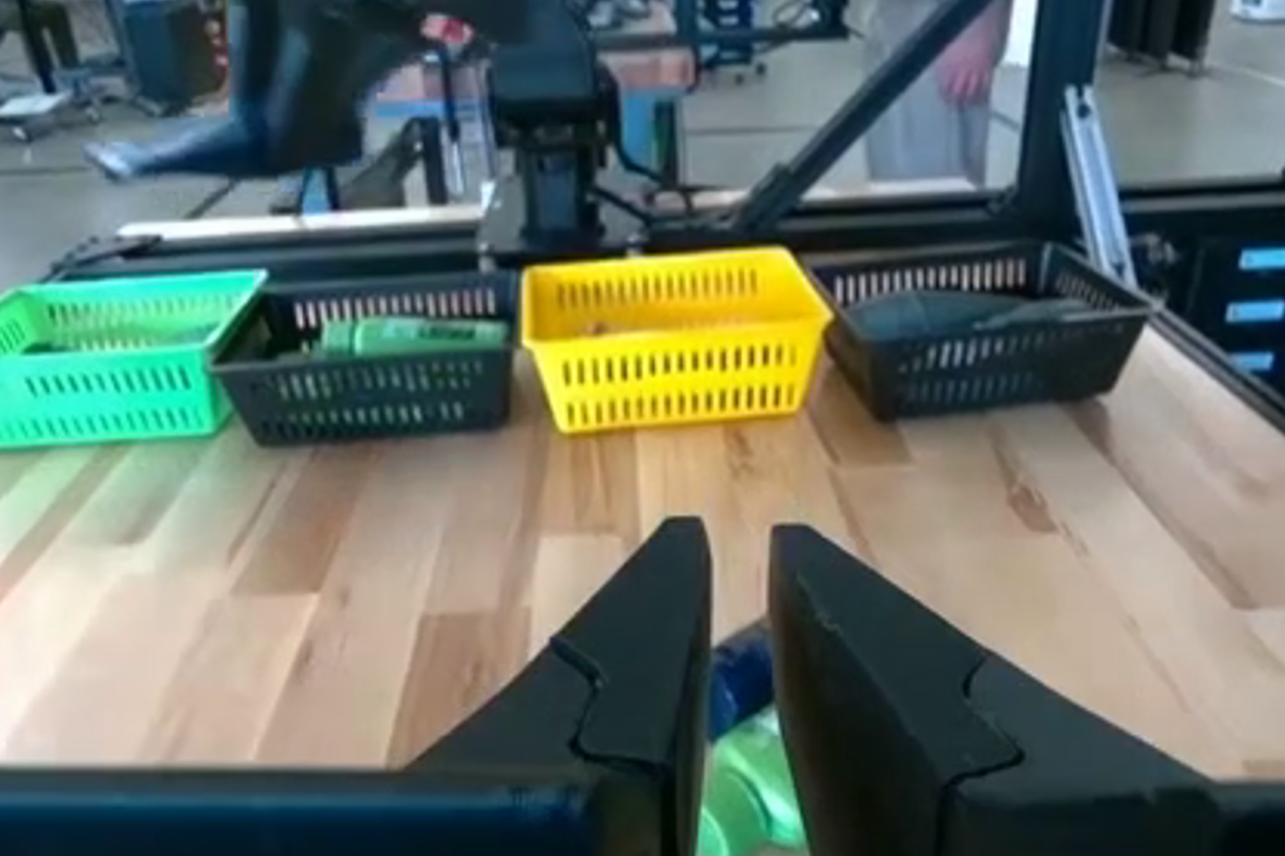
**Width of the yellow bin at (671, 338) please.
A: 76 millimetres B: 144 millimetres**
B

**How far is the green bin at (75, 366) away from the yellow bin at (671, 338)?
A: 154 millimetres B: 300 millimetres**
B

